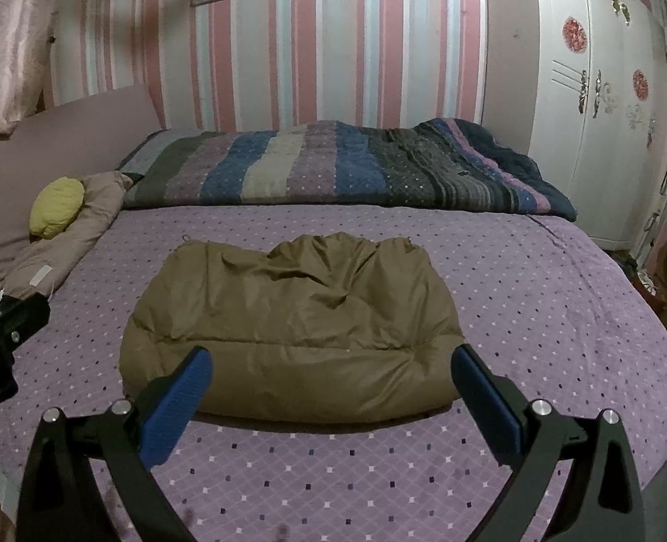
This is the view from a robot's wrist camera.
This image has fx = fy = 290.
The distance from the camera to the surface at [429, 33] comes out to 4.1 feet.
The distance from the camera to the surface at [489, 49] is 4.0 feet.
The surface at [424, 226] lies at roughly 2.7 feet from the camera.
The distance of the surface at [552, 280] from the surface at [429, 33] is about 5.3 feet.
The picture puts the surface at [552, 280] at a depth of 2.0 feet.
